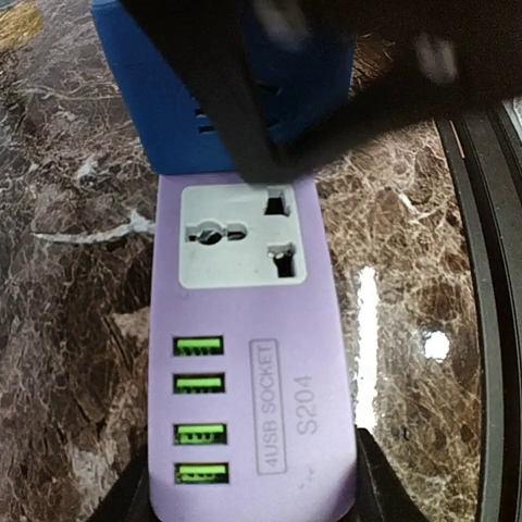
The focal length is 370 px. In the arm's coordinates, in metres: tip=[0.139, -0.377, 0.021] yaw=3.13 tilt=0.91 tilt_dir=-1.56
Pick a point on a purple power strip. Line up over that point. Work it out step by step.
Purple power strip: at (284, 402)
Where the gripper would land: (234, 460)
Gap right in the image ≈ 0.012 m
Gap up in the image ≈ 0.013 m
Image right, in the arm's axes = (cos(yaw), sin(yaw)) = (cos(3.13), sin(3.13)) = (-1.000, 0.012)
Image up, in the arm's axes = (-sin(yaw), cos(yaw)) = (-0.012, -1.000)
Move = gap right * image right + gap up * image up = 0.012 * (-1.000, 0.012) + 0.013 * (-0.012, -1.000) = (-0.012, -0.013) m
Goal = tip + move = (0.139, -0.377) + (-0.012, -0.013) = (0.127, -0.390) m
Distance to move = sqrt((-0.012)^2 + (-0.013)^2) = 0.018 m
Lined up already (within 0.02 m)? 0.018 < 0.02, so yes
